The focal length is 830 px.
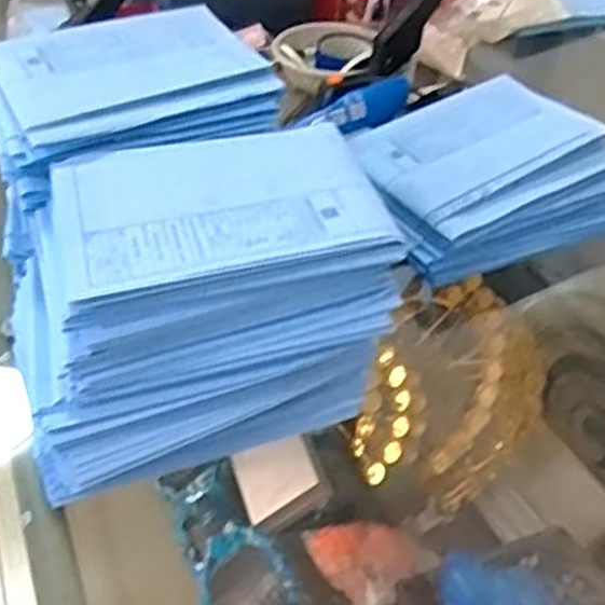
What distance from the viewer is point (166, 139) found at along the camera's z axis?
33.95 inches

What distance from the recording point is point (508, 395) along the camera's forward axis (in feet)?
5.566

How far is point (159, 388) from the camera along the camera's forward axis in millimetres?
739

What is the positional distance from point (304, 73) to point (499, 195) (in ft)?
1.521

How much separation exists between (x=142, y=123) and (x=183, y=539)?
108.1 centimetres

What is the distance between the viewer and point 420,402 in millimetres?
1754

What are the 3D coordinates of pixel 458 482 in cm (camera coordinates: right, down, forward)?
(29.0, 33.5, 170.9)

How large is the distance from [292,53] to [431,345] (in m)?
0.769

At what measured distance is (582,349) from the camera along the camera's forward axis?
2.285 m

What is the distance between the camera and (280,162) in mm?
806

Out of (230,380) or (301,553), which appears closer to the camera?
(230,380)

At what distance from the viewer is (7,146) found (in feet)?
2.687

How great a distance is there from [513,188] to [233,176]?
1.298 ft

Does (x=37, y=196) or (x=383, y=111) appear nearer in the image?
(x=37, y=196)

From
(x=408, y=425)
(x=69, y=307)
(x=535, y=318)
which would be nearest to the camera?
(x=69, y=307)

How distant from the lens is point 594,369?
2275 mm

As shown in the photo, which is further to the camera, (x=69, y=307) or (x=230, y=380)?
(x=230, y=380)

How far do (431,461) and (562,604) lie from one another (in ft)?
1.010

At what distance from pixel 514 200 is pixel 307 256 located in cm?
38.3

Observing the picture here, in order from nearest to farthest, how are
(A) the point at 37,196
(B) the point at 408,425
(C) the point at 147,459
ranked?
1. (C) the point at 147,459
2. (A) the point at 37,196
3. (B) the point at 408,425

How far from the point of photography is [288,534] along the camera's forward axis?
1654 mm

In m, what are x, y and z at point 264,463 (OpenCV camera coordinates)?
(-0.079, 0.302, 1.653)

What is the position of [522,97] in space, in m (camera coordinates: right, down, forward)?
(0.295, -0.280, 1.143)
